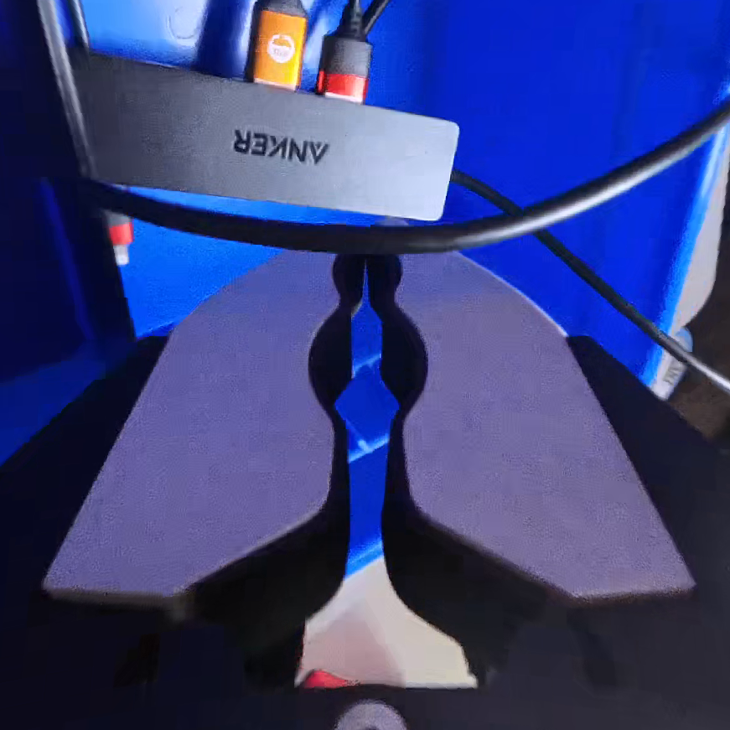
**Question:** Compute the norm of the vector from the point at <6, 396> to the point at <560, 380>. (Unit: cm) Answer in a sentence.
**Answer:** Measured in 3D, the distance from the point at <6, 396> to the point at <560, 380> is 17.1 cm.

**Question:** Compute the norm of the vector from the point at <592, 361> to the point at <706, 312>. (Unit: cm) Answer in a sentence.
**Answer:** Measured in 3D, the distance from the point at <592, 361> to the point at <706, 312> is 245.0 cm.

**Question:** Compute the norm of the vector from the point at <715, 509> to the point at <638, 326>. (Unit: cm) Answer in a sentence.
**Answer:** Measured in 3D, the distance from the point at <715, 509> to the point at <638, 326> is 13.1 cm.

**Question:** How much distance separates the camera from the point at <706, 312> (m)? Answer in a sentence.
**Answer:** The range from the camera to the point at <706, 312> is 2.261 m.

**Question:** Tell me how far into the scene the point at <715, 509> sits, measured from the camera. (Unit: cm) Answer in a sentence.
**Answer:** Along the camera's viewing axis, the point at <715, 509> is 7.4 cm out.

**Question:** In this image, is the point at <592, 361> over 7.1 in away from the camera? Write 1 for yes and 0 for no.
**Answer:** 0

